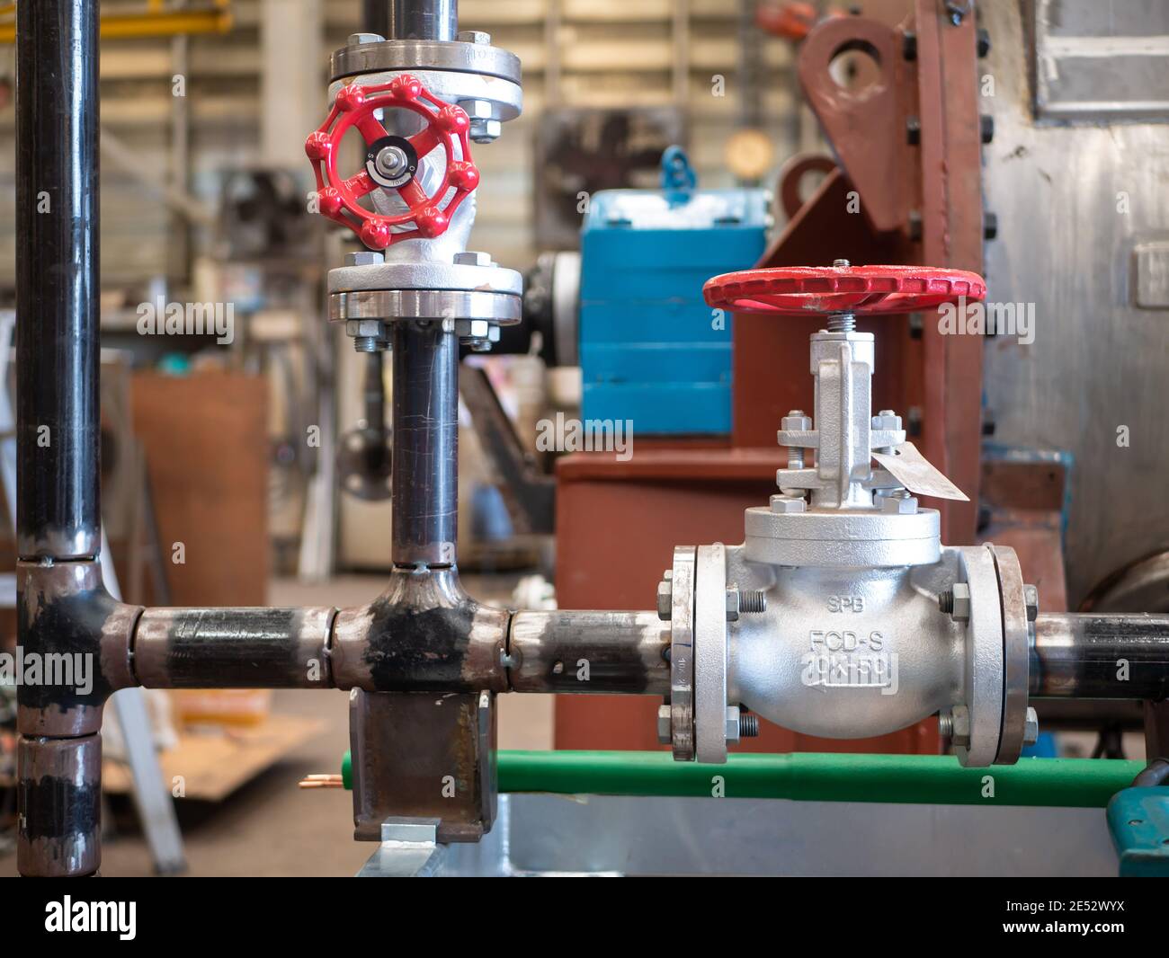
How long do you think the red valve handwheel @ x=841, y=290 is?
0.20 m.
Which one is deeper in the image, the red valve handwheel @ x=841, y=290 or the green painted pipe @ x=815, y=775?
The green painted pipe.
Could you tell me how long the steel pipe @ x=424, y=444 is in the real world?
0.18 m.
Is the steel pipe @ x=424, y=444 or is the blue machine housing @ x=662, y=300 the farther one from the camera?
The blue machine housing.
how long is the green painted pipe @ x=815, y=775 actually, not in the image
0.64 m.
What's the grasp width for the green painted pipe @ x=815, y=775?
0.03 m.
